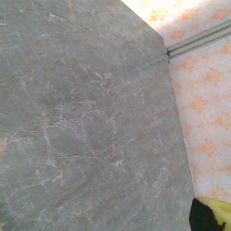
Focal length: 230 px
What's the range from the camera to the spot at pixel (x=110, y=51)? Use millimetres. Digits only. 447
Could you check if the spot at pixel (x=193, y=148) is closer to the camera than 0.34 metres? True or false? false
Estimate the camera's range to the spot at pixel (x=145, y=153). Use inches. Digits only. 18.1
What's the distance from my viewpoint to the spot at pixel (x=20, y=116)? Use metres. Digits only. 0.243
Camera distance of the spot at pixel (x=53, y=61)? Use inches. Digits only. 12.1
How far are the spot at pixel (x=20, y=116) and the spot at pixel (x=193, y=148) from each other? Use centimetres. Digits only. 63.2
